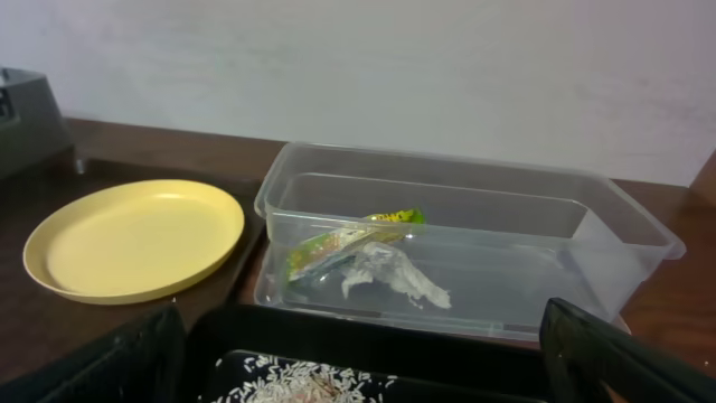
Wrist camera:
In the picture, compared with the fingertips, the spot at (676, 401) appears lower.
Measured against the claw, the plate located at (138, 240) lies left.
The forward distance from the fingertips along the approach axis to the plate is 9.3 inches.
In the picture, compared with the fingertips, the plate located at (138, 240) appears higher.
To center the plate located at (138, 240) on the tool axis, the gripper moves 8.5 inches left and 4.5 inches down.
